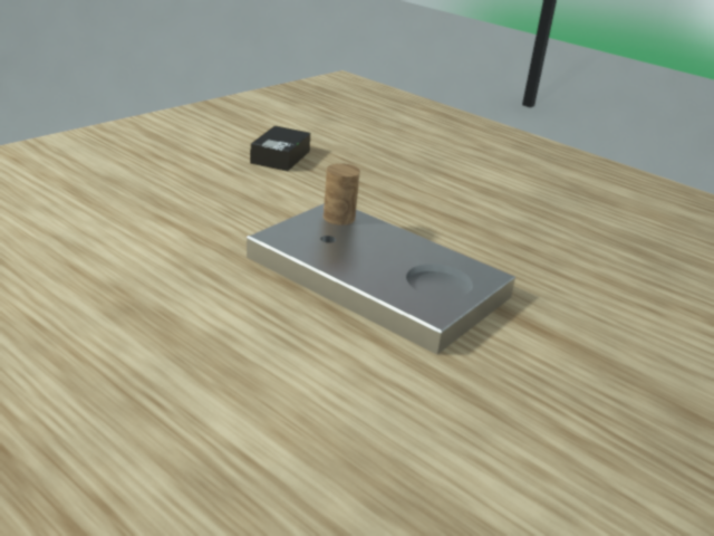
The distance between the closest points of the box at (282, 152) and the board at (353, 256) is 0.091 m.
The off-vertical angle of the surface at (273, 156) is 0°.
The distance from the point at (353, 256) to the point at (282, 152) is 0.181 m.
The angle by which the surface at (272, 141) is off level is 1°.
